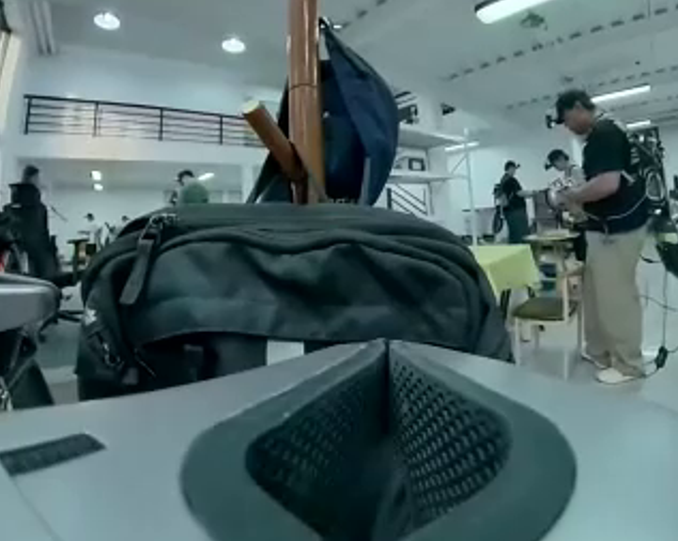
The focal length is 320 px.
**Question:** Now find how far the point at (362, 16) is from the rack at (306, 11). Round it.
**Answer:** 3.0m

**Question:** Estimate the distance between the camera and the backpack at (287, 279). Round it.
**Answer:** 0.2m

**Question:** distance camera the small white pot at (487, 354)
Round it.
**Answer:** not visible

